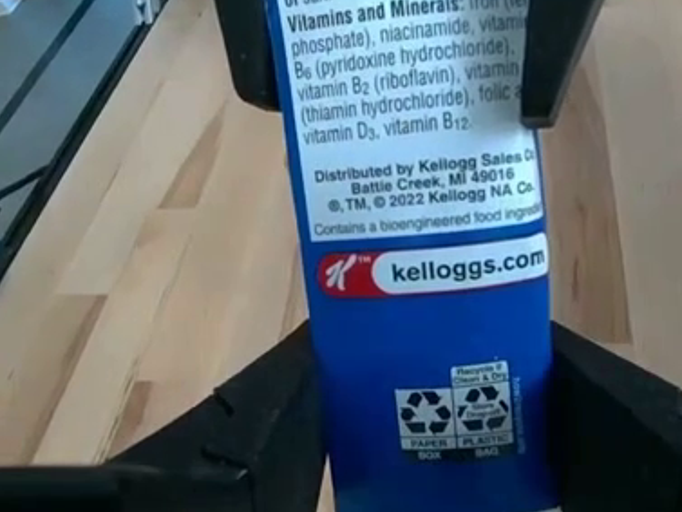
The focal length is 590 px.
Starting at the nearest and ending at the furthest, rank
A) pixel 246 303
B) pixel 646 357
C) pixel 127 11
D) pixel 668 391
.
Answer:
pixel 668 391, pixel 646 357, pixel 246 303, pixel 127 11

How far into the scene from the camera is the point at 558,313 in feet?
0.960

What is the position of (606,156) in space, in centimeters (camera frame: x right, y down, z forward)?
(16.0, -6.0, 34.1)

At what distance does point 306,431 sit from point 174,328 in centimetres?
29.0

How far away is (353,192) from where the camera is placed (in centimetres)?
8.2

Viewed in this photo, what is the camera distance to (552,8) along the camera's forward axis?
7.1 cm

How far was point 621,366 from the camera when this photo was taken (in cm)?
8.1

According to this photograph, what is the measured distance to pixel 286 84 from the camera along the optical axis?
81 mm

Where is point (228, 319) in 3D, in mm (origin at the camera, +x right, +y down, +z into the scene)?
(-65, 37, 350)

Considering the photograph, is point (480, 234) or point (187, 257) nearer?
point (480, 234)

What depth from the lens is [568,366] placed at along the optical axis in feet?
0.272

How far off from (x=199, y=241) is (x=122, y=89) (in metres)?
0.221

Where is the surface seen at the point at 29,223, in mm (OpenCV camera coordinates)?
(-231, -25, 452)

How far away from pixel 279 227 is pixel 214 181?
0.247 feet

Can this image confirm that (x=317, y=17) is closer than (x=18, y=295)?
Yes

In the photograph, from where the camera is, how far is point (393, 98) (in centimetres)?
7.8

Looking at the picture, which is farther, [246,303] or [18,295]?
[18,295]

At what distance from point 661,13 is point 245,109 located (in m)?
0.317

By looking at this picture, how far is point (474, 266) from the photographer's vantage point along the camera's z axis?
0.082m

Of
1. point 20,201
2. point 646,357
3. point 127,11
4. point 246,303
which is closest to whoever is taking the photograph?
point 646,357

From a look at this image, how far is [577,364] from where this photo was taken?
81 mm

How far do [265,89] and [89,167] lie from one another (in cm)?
43.5
